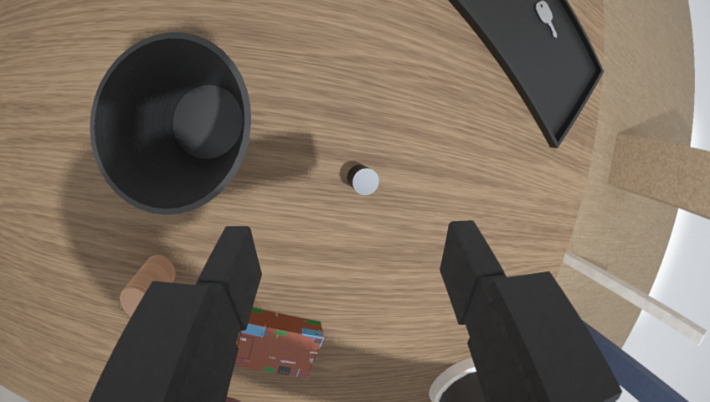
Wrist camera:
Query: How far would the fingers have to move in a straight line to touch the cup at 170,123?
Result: 16.9 cm.
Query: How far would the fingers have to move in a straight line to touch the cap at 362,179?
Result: 11.4 cm.
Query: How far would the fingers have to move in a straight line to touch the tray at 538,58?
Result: 28.5 cm.
